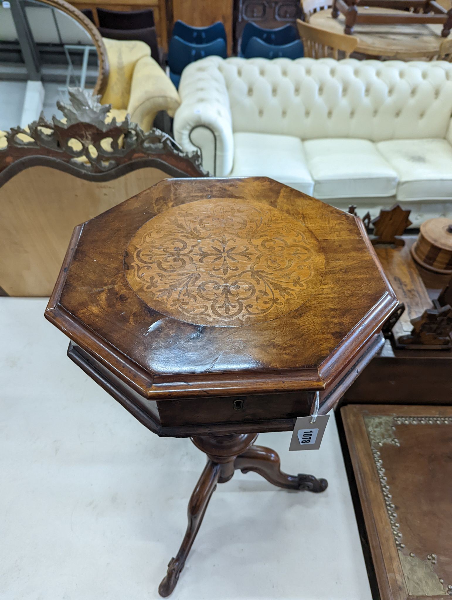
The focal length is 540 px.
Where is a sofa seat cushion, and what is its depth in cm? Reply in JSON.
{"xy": [348, 169], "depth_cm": 317.8}
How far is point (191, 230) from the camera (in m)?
1.518
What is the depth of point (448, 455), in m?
2.077
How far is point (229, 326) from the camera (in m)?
1.245
